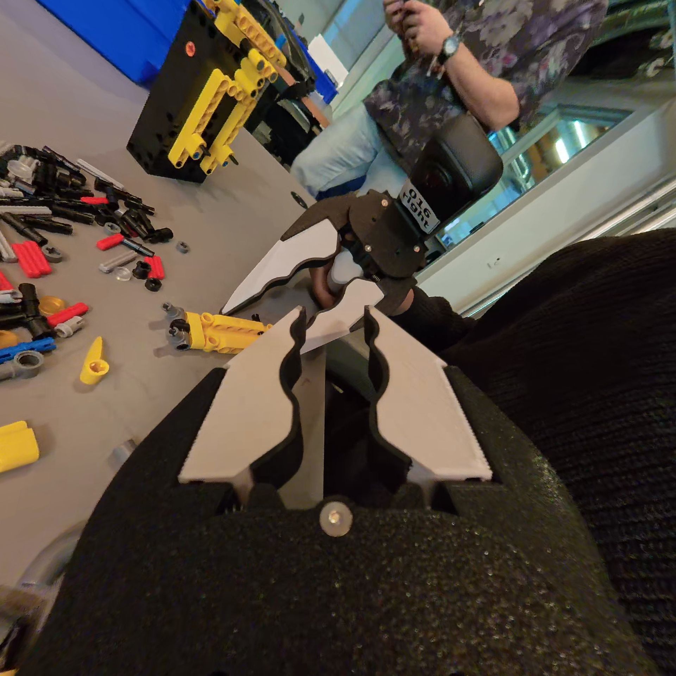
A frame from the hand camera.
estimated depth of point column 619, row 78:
2.466 metres
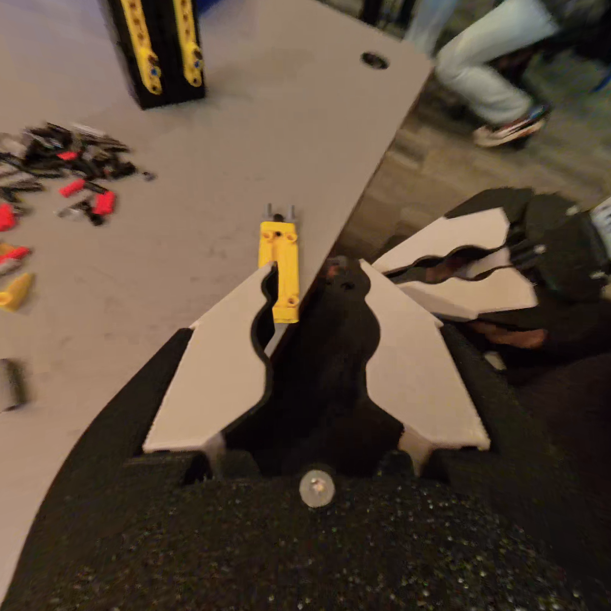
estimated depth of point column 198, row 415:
0.070 metres
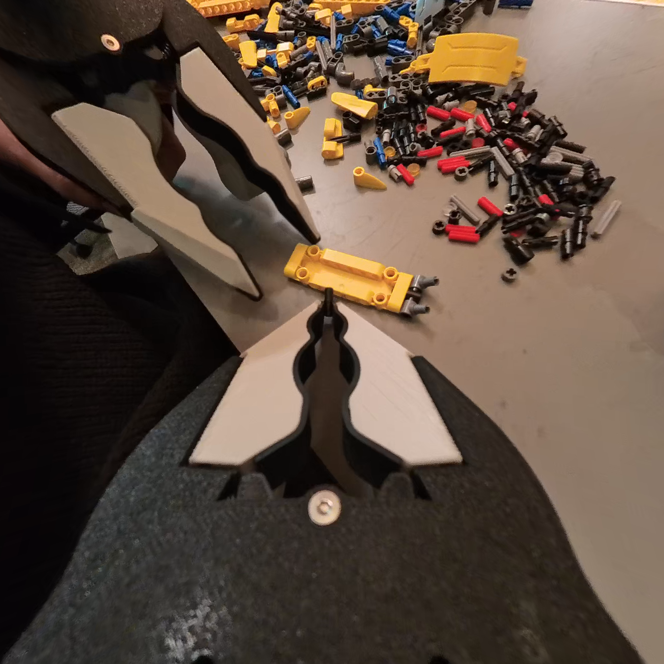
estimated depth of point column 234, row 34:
0.269 metres
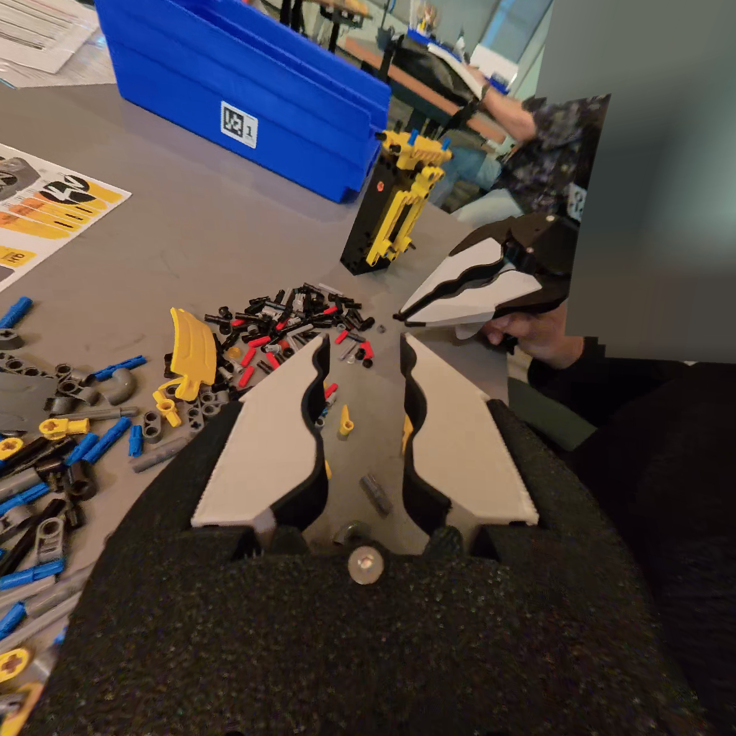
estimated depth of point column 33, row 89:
0.293 metres
